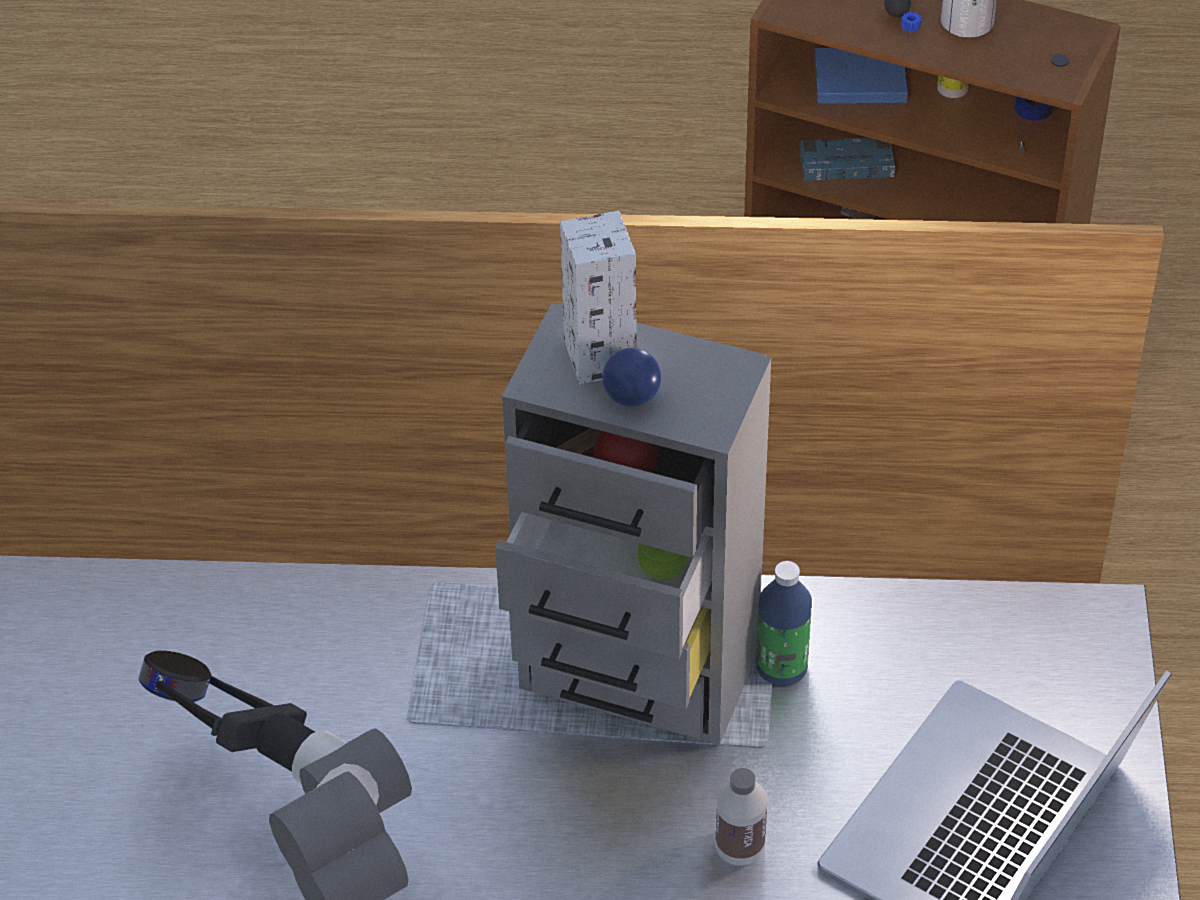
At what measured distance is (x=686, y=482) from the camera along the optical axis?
308.4 centimetres

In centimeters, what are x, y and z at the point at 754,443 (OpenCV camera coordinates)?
(17.9, -0.8, 321.9)

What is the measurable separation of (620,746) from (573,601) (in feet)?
1.12

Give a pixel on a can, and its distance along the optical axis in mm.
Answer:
(175, 674), 3376 mm

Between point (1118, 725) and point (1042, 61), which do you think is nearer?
point (1118, 725)

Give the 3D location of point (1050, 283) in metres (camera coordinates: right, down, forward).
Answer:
(0.603, -0.223, 3.712)

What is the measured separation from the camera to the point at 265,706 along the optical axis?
3.40 metres

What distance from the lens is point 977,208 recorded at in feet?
14.26

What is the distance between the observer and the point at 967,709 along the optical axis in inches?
138.21

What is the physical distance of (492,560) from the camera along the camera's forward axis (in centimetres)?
419.1

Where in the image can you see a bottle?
(741, 819)

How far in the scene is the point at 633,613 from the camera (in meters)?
3.20

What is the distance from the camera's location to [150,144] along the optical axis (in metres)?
5.20

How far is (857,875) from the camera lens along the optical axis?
334.5cm

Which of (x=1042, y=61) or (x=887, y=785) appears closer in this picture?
(x=887, y=785)

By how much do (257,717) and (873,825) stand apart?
2.496 feet

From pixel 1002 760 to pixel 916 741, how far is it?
109 mm

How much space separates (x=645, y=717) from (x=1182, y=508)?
57.61 inches

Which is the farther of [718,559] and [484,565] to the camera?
[484,565]
